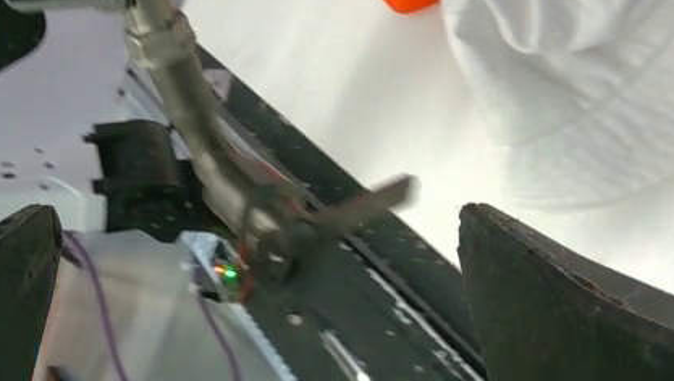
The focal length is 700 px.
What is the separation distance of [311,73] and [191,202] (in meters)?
0.148

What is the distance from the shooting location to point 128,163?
1.731 ft

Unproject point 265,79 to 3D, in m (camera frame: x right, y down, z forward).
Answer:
(-0.066, -0.102, 0.634)

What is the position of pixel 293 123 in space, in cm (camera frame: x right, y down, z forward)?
(-3.9, -5.8, 60.0)

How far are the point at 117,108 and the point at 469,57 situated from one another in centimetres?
60.3

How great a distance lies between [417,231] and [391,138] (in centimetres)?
7.3

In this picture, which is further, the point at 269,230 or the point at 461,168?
the point at 461,168

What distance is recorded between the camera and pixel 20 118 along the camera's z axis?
2.603 feet

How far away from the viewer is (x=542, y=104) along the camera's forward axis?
37.3cm

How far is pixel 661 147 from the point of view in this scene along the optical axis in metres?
0.371

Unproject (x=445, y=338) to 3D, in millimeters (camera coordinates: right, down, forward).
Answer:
(68, 94, 467)

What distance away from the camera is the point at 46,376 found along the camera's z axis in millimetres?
912

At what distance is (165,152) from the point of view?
551 mm

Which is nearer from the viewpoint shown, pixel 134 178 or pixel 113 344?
pixel 134 178

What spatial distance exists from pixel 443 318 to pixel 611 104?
175 millimetres

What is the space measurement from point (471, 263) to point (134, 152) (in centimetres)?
43.7

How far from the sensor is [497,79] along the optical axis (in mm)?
366

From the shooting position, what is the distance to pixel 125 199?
51.9cm

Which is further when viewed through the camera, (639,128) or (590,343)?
(639,128)

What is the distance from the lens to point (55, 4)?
22.8 cm

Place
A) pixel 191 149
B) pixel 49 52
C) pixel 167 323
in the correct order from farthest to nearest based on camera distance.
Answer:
pixel 49 52, pixel 167 323, pixel 191 149

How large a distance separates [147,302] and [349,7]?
1.272ft

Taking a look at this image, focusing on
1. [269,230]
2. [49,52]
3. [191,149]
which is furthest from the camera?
[49,52]
